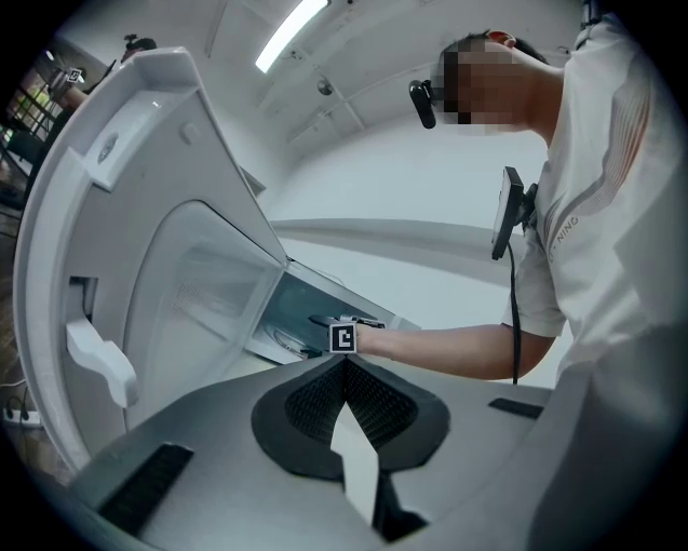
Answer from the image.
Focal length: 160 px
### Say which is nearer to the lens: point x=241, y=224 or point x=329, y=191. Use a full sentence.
In the comparison between point x=241, y=224 and point x=329, y=191, the closer to the camera is point x=241, y=224.

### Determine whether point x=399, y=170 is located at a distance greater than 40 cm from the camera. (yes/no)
Yes

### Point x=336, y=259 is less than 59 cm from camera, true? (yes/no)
No

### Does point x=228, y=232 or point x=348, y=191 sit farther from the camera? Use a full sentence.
Of point x=228, y=232 and point x=348, y=191, the one with the larger depth is point x=348, y=191.

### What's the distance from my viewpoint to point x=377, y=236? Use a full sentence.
The camera is separated from point x=377, y=236 by 105 cm.

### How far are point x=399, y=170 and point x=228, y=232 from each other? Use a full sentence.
Measured in 3D, the distance from point x=399, y=170 to point x=228, y=232 is 122 cm.

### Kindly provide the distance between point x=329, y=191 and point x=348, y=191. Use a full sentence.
A string stretched from point x=329, y=191 to point x=348, y=191 would measure 27 cm.

